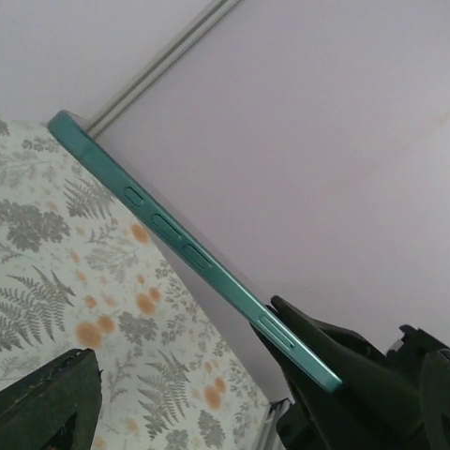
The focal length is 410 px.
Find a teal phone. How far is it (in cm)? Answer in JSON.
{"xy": [79, 144], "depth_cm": 12.2}
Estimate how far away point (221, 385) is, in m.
0.733
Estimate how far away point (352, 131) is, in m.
0.771
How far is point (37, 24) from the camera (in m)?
0.553
